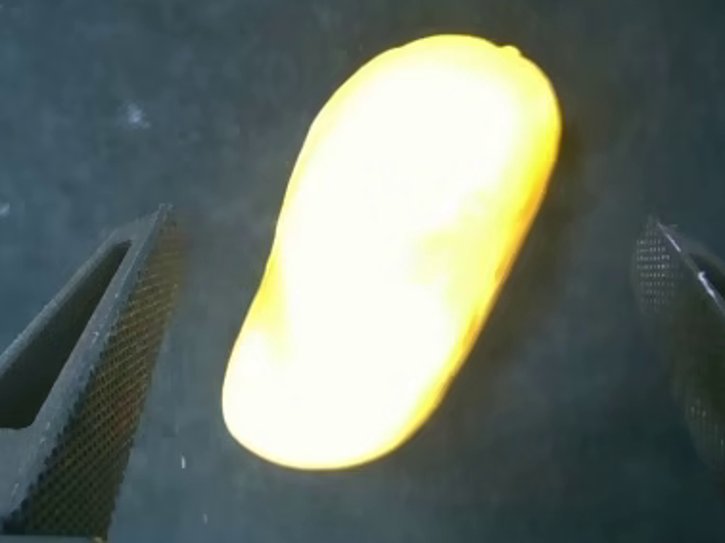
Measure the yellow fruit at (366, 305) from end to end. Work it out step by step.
Actual size ≈ 11.0 cm
Edges: (299, 467), (478, 39)
Apparent size = sqrt((478 - 299)^2 + (467 - 39)^2) = 464 px
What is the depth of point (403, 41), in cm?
16.3
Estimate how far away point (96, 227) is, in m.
0.18
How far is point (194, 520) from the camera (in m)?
0.21
